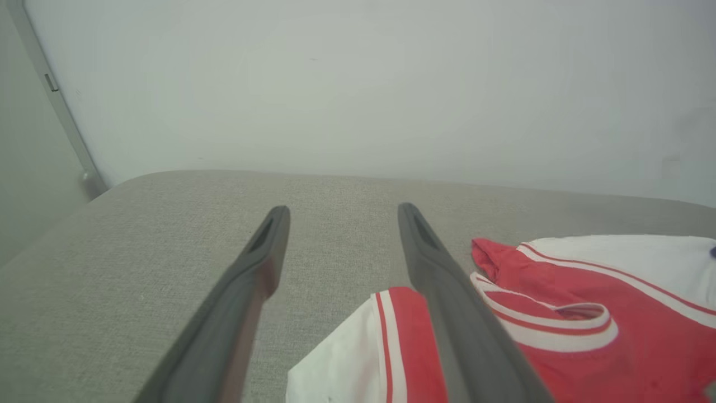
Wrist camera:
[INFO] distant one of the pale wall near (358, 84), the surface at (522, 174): the surface at (522, 174)
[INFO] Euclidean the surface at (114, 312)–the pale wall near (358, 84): 49.5 cm
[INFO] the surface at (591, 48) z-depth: 49.8 cm
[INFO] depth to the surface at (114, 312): 22.1 cm
